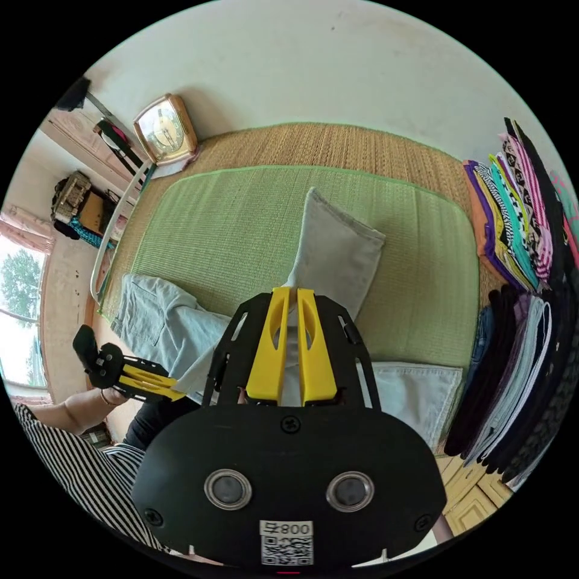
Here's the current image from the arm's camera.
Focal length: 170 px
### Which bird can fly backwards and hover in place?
A hummingbird

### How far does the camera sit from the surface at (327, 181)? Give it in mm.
From the viewpoint of this photo, the surface at (327, 181) is 355mm away.

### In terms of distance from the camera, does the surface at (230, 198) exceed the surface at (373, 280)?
yes

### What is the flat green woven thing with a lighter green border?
A woven mat

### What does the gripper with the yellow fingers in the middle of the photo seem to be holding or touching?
A pair of pale grey trousers

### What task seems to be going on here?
Folding clothes

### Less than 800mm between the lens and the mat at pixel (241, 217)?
yes

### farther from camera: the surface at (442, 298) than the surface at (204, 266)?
no

